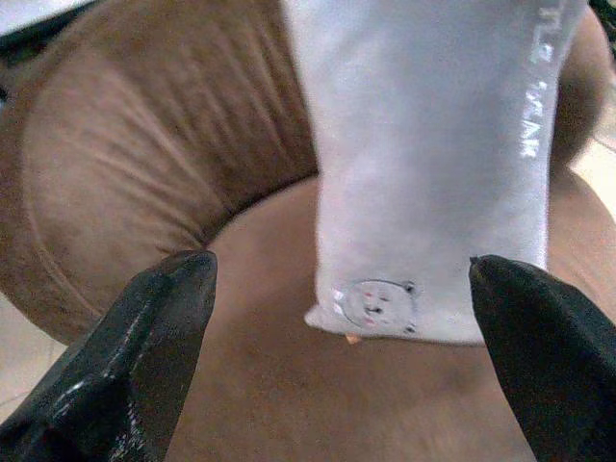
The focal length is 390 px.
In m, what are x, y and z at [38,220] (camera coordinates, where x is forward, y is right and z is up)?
(0.452, -0.320, 0.014)

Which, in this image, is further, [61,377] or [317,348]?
[317,348]

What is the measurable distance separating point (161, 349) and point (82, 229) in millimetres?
482

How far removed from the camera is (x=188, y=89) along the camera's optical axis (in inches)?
22.37

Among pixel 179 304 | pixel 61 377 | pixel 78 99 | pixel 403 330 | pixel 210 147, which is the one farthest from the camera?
pixel 210 147

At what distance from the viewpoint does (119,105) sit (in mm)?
535

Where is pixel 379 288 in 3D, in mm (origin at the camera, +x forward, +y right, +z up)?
(397, 70, -56)

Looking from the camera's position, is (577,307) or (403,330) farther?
(403,330)

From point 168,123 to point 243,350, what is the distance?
1.125 ft

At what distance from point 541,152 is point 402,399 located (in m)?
0.291

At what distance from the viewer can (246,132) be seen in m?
0.618

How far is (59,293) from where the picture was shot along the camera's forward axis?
0.459 m

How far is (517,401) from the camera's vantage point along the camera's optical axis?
0.082m

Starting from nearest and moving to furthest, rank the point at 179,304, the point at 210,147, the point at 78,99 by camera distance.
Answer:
the point at 179,304
the point at 78,99
the point at 210,147

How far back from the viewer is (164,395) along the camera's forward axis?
0.237ft

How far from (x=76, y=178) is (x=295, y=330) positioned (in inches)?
13.29

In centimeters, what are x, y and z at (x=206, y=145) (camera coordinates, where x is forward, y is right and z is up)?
(60.4, -16.3, 13.5)

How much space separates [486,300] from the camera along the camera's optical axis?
97 millimetres

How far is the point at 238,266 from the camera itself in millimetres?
605

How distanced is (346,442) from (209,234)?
15.31 inches

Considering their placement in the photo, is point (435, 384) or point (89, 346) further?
point (435, 384)

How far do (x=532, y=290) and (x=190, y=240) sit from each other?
592 millimetres

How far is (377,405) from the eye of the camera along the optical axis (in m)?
0.434
